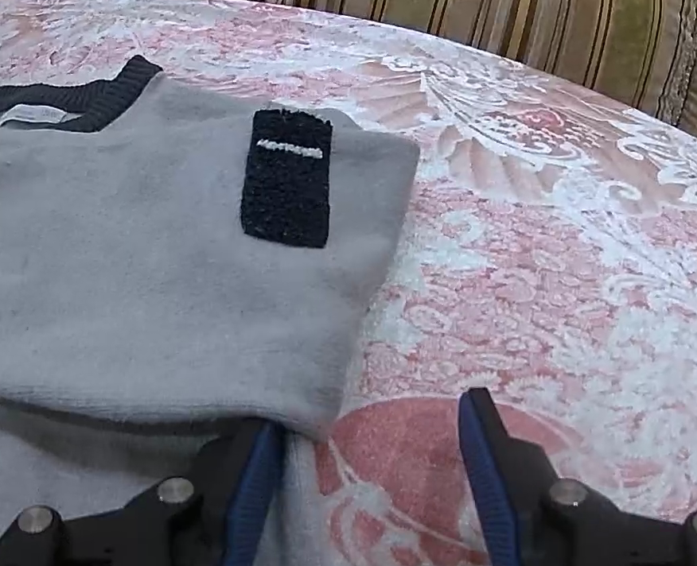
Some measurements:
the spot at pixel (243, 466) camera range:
8.9 cm.
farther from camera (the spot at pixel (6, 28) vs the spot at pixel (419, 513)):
The spot at pixel (6, 28).
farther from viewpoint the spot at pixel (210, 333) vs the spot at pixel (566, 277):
The spot at pixel (566, 277).
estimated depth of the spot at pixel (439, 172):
20.4 cm.
